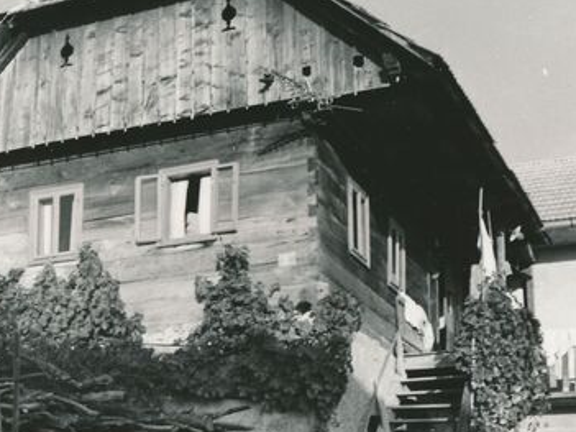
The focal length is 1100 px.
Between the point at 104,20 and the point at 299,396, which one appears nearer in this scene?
the point at 299,396

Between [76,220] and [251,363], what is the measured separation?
172 inches

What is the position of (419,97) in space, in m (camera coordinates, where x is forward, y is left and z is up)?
(15.53, -1.80, 1.63)

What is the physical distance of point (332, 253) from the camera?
15.5m

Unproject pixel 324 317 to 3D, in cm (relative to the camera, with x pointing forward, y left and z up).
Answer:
(1449, -47, -134)

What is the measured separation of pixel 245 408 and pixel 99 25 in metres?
7.04

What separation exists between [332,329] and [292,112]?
3225 millimetres

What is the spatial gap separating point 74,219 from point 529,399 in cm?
765

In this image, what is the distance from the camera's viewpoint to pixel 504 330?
17068 millimetres

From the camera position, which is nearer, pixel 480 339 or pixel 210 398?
pixel 210 398

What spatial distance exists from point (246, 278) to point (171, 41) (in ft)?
13.7

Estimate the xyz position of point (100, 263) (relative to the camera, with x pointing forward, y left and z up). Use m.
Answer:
(16.27, 2.80, -0.71)

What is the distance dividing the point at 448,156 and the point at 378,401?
4.45 m

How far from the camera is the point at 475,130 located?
17.0 meters

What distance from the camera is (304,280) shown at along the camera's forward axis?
14776mm

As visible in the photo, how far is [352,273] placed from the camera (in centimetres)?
1627

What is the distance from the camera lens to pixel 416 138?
17496 mm

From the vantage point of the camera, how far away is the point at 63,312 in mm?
15726

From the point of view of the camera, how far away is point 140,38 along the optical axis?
17144 mm

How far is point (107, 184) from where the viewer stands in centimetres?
1687
